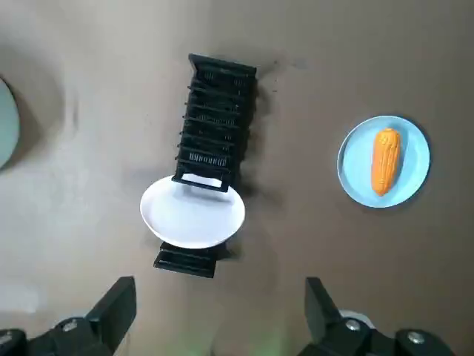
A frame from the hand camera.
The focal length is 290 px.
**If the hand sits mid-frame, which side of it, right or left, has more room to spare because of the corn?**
Left.

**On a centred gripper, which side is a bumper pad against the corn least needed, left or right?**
Left.

